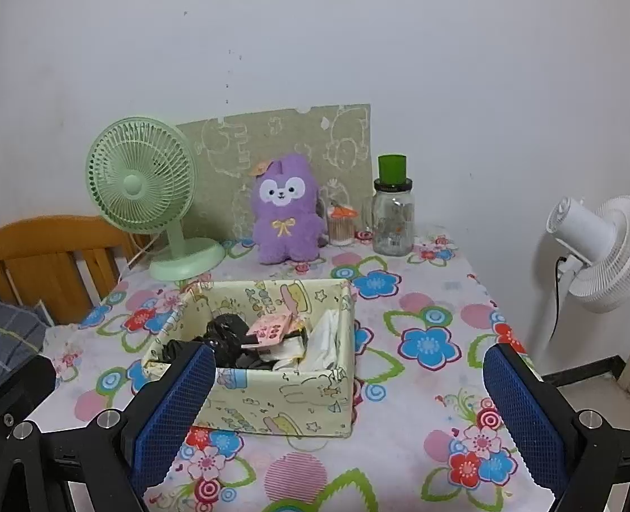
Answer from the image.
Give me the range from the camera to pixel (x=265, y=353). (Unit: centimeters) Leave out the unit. 35.4
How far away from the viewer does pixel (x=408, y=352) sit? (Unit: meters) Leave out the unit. 0.416
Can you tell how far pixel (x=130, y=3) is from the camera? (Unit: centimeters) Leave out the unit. 56.4
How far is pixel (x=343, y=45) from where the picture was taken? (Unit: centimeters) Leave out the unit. 61.7
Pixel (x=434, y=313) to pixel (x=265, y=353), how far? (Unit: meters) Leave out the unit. 0.261
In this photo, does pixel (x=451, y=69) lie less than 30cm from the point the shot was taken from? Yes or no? No.
